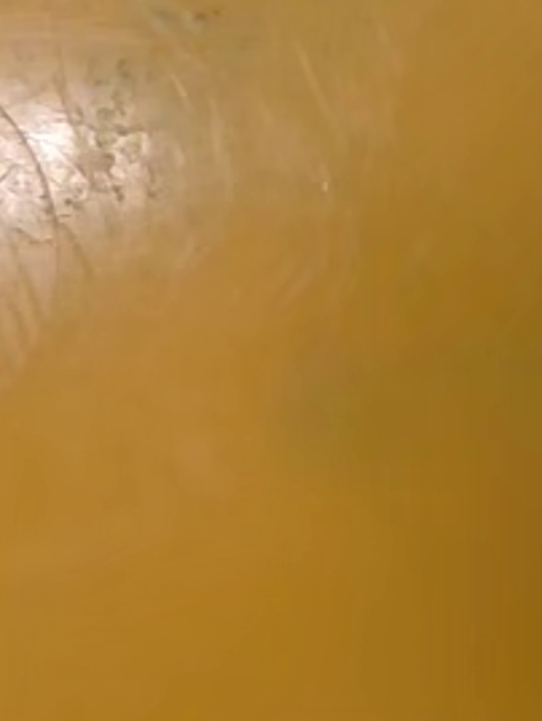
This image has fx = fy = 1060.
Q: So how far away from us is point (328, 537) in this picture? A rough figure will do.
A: 9cm
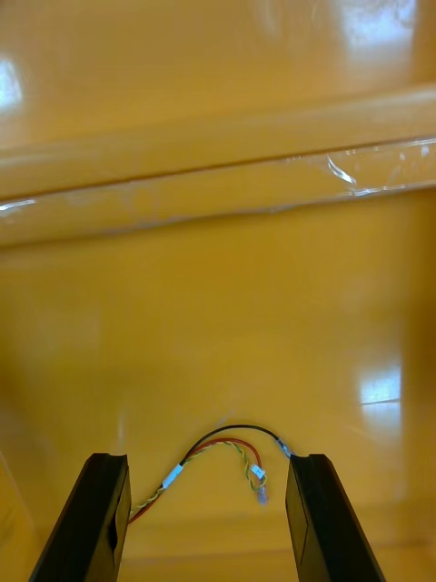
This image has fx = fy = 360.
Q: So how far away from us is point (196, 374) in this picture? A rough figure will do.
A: 22cm
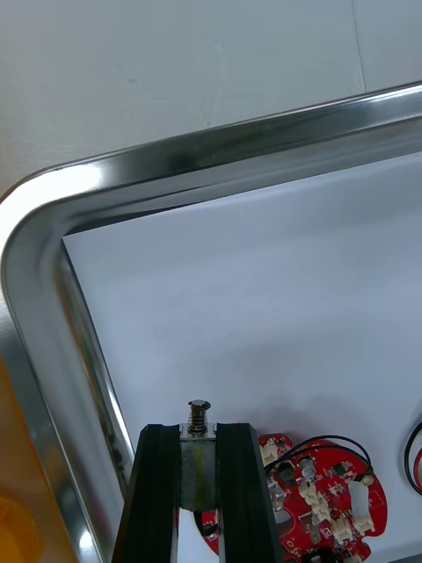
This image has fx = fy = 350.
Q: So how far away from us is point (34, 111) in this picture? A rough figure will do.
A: 14cm
